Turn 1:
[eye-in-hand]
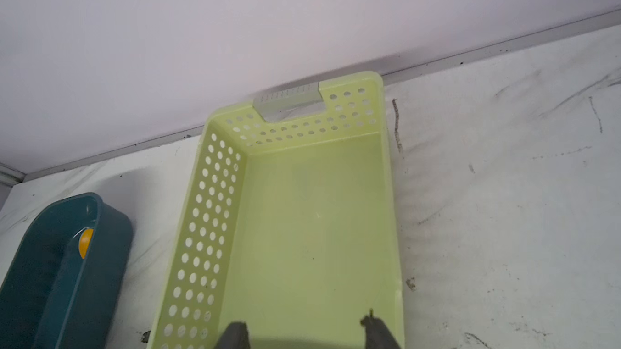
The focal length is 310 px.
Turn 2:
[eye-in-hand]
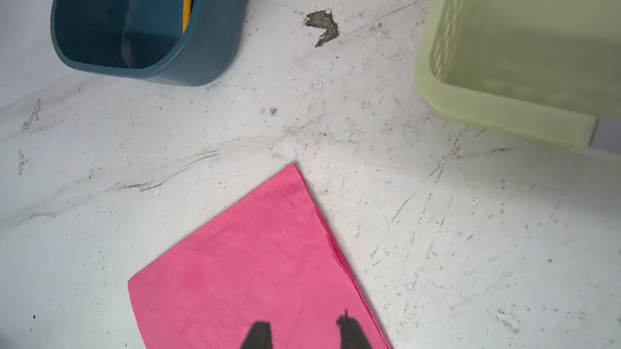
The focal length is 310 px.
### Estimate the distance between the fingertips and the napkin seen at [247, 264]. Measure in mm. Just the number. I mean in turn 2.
157

